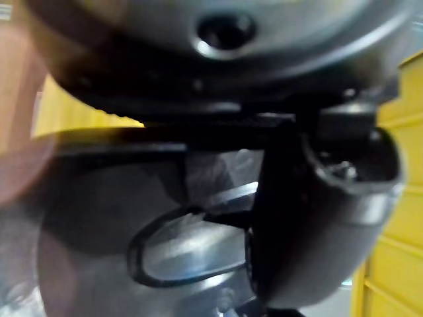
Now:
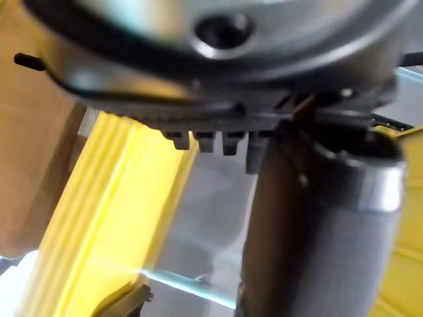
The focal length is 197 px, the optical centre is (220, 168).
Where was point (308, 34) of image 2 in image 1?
moved
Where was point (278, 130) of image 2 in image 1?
on the gripper
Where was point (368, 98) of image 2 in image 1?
on the gripper
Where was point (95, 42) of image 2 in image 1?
on the gripper
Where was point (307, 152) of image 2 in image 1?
on the gripper
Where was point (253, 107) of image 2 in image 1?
on the gripper
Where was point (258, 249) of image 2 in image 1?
on the gripper
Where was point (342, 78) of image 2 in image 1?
on the gripper
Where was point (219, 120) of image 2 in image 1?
on the gripper
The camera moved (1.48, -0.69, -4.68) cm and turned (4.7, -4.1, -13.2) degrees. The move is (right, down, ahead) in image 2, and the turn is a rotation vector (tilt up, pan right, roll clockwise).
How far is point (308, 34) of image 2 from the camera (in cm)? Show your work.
Match in image 1: it moved, so can't triangulate
Depth by eye ≈ 4.2 cm
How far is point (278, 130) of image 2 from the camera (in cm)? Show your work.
Match in image 1: it moves with the camera, so can't triangulate
Depth by eye ≈ 5.8 cm
